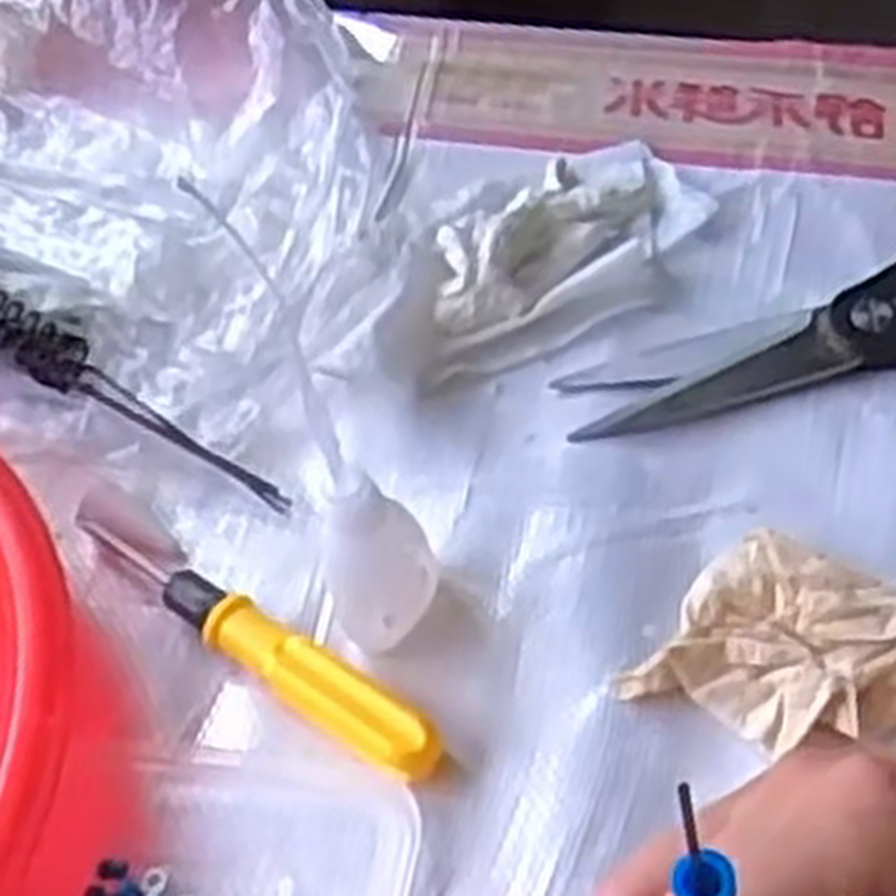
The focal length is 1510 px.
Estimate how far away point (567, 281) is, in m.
0.51
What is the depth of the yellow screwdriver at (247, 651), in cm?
43.3
